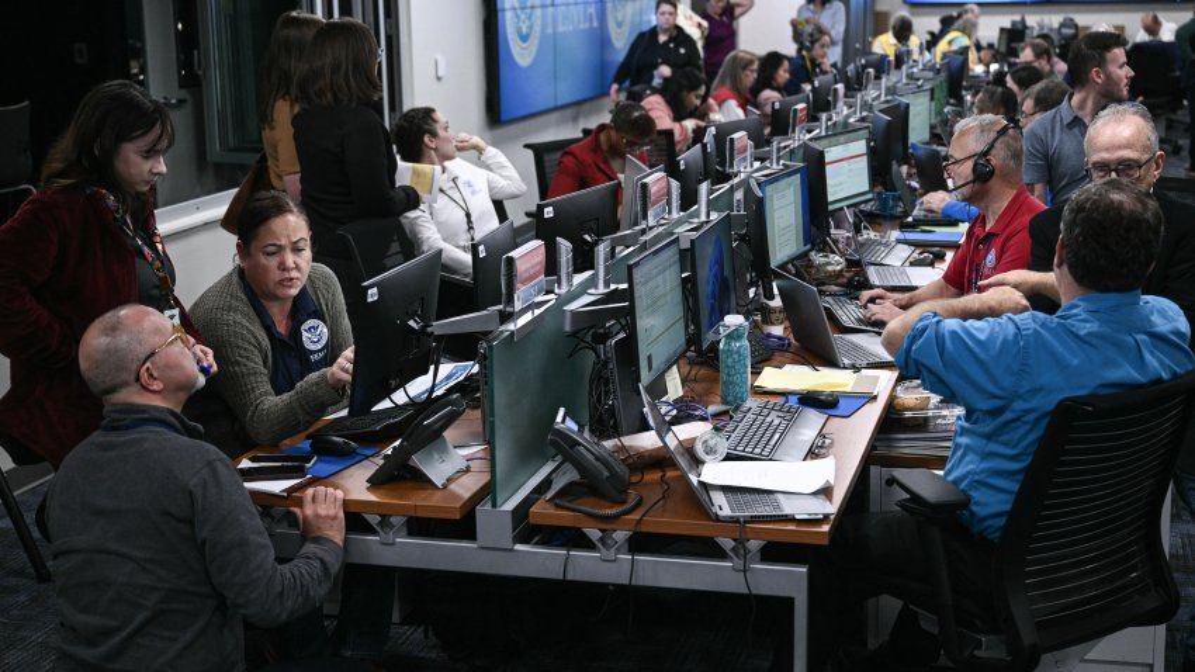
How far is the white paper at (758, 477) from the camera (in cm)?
267.4
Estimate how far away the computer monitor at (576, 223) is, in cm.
387.7
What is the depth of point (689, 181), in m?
4.55
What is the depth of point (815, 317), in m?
3.66
